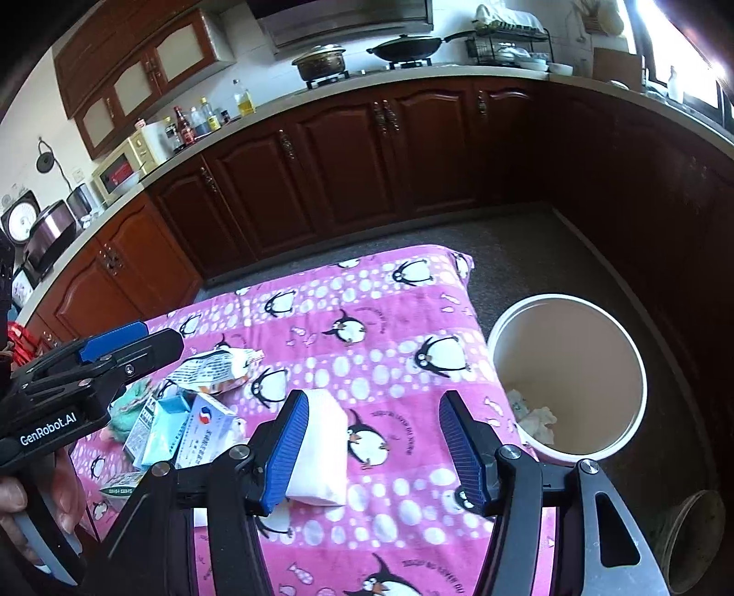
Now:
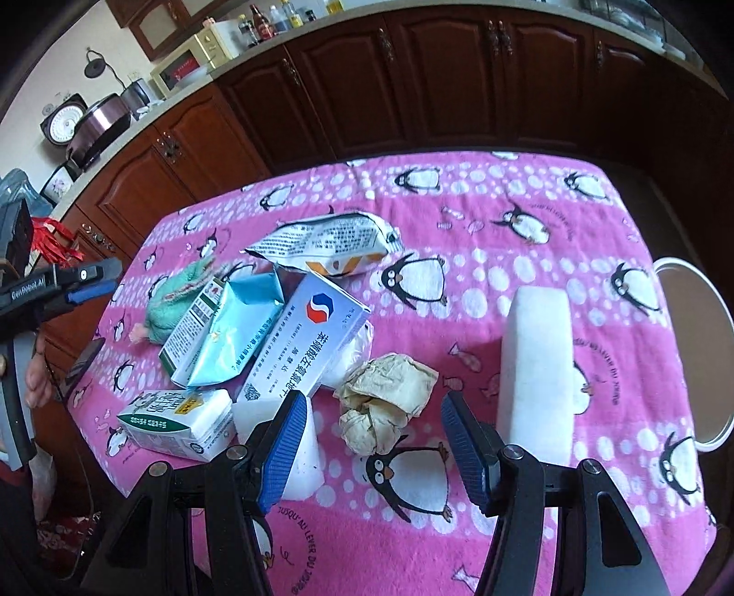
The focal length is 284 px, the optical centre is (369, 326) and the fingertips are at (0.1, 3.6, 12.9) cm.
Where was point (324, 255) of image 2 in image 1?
[207, 381]
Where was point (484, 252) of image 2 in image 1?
[314, 359]
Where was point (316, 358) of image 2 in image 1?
[208, 445]
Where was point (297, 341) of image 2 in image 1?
[197, 436]
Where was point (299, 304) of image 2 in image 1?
[195, 413]
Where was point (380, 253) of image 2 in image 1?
[232, 379]
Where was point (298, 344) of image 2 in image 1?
[198, 437]
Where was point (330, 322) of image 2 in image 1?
[211, 423]
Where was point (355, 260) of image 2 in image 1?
[222, 383]
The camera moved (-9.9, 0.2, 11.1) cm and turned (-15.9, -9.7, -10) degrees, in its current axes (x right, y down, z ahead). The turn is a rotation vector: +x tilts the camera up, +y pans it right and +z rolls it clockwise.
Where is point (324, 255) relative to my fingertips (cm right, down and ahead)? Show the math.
In image 1: (207, 381)
Lens distortion: too large to triangulate
Depth by eye ≈ 19.1 cm
Right of the camera ≈ -3.2 cm
Down from the camera ≈ -4.9 cm
From the fingertips = (right, down, depth) − fingertips = (-3.2, -4.9, 19.1) − (0.1, 3.6, 12.9) = (-3.3, -8.5, 6.2) cm
Between the fingers? no
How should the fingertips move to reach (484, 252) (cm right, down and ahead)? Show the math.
In image 1: (314, 359)
Lens distortion: too large to triangulate
Depth by eye ≈ 21.3 cm
Right of the camera ≈ 9.3 cm
Down from the camera ≈ -6.0 cm
From the fingertips = (right, down, depth) − fingertips = (9.3, -6.0, 21.3) − (0.1, 3.6, 12.9) = (9.2, -9.6, 8.4) cm
Between the fingers? no
